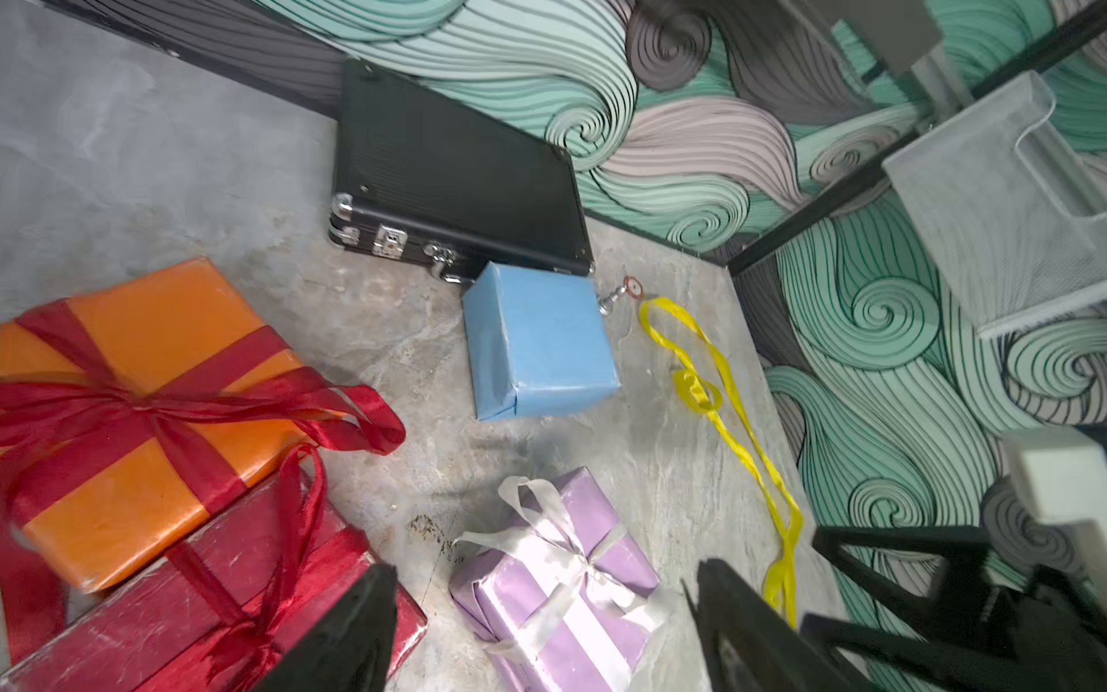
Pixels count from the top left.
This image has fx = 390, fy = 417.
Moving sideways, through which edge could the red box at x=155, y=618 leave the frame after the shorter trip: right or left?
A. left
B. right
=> A. left
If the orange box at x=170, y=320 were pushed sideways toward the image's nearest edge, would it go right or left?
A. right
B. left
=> B. left
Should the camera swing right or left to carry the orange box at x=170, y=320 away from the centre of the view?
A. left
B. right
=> B. right
